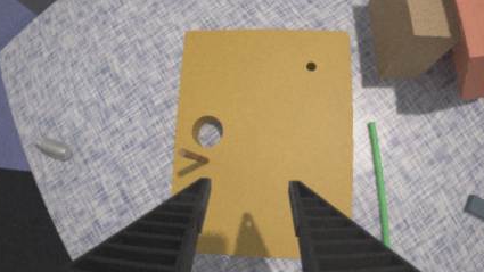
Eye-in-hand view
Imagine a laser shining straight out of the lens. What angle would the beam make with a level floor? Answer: 79 deg
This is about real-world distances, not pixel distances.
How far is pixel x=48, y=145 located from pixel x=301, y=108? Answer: 10 inches
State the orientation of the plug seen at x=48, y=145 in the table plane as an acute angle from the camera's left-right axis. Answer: 13 deg
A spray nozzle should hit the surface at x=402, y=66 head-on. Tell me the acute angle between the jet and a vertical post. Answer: 90 deg
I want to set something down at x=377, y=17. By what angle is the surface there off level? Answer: 90 deg
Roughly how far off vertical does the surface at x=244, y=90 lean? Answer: 90 deg
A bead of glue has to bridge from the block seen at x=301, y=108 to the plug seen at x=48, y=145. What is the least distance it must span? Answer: 5 inches
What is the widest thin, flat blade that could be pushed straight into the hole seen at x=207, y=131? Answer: 1 inch
